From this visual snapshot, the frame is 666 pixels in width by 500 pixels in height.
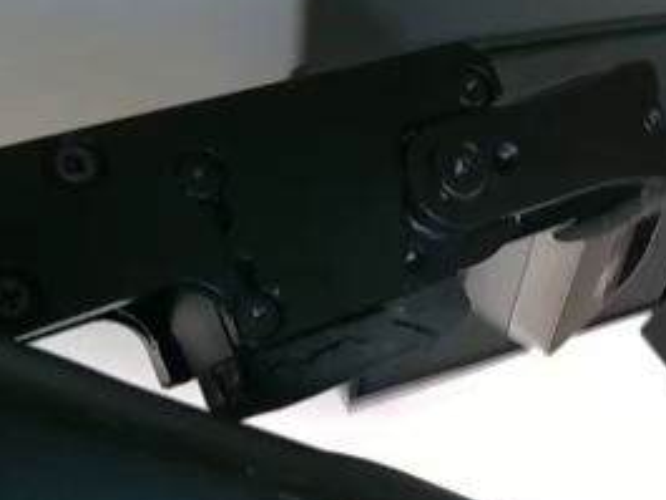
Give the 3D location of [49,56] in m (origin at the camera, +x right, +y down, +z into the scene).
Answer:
(-0.046, -0.032, 0.178)

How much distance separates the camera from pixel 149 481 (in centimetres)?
6.1

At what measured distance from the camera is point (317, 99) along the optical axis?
8.7 centimetres

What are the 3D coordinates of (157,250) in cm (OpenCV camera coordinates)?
(-1.3, 0.0, 8.3)

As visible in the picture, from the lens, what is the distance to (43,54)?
177mm

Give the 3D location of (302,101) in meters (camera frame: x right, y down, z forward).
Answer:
(-0.002, -0.012, 0.086)

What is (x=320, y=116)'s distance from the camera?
8.7 cm

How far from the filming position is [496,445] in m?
0.35

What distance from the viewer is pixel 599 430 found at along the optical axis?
376mm

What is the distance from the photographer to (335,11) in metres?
0.17

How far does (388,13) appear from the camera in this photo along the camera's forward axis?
157mm

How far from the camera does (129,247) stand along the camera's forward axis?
0.08m
